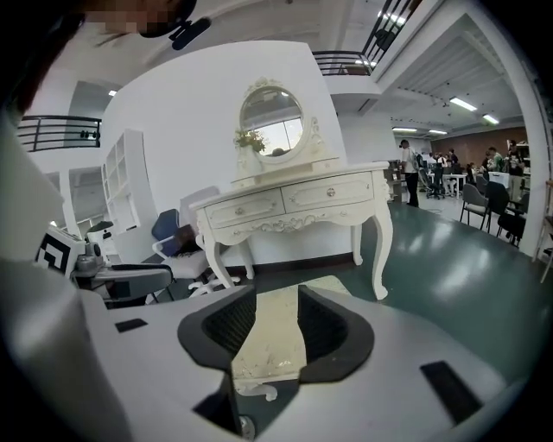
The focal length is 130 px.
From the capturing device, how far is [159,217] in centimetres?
114.7

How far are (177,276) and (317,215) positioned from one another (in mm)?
882

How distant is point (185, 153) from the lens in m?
0.945

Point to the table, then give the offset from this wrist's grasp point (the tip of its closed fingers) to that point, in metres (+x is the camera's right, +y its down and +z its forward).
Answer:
(294, 206), offset (0.088, -0.125, 0.443)

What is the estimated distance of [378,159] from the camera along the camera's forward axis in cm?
293.1

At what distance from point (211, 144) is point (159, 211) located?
98.2 cm

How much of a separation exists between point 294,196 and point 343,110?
12.602 ft

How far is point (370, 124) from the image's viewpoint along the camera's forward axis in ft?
8.789

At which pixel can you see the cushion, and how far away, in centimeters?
[272, 340], 24.5 centimeters

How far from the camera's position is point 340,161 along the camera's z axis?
2.603 feet

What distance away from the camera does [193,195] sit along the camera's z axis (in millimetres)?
1034

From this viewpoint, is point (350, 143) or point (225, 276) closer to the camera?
point (225, 276)

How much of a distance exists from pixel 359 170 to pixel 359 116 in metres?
4.111

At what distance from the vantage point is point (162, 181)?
1071 mm

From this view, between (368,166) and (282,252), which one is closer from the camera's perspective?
(368,166)

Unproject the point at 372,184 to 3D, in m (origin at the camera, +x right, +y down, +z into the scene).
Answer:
(0.409, -0.165, 0.461)

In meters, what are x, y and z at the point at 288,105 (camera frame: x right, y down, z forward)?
(0.092, -0.831, 0.734)

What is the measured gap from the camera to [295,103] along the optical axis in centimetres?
71.6

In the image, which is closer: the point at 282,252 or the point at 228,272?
the point at 282,252
